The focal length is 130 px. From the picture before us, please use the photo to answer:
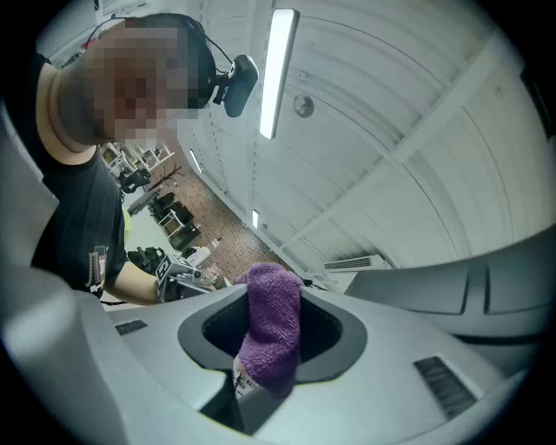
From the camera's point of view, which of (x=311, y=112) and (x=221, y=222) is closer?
(x=311, y=112)

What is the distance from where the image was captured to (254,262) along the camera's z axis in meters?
4.54

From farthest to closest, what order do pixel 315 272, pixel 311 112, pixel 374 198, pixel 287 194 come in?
pixel 315 272 > pixel 287 194 > pixel 374 198 > pixel 311 112

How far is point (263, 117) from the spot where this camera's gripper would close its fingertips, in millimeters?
1476

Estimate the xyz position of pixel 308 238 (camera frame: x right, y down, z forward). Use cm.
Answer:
(82.0, 43.9, 318.3)

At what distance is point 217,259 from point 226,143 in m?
3.65

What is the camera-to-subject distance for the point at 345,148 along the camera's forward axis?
46.68 inches

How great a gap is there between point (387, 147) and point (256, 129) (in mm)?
1816

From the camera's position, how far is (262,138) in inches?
75.51

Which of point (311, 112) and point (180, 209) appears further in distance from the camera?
point (180, 209)

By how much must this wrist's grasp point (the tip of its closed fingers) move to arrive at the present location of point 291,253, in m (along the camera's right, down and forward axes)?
(0.583, 1.142, 4.620)

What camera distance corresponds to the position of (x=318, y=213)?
2.28m

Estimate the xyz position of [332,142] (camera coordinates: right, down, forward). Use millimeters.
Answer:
(616, -860, 1240)

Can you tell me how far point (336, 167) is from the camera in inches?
55.92

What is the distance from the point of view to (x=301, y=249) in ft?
12.91

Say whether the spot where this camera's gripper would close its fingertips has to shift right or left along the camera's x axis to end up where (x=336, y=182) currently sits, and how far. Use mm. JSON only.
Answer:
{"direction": "right", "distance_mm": 797}

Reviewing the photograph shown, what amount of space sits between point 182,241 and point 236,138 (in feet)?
13.11

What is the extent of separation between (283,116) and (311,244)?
2827 millimetres

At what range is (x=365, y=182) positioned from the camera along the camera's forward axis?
3.814 ft

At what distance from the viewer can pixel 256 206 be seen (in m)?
4.20

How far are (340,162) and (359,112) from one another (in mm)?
573

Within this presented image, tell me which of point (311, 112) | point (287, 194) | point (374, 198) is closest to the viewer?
point (311, 112)

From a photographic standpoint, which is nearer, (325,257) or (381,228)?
(381,228)

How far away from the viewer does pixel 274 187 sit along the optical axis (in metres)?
2.70

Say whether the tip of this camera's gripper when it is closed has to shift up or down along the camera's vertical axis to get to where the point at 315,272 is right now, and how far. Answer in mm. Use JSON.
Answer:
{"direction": "down", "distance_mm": 1563}

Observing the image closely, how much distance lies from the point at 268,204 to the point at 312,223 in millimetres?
1468

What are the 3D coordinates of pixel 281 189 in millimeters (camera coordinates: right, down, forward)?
(106, -629, 2610)
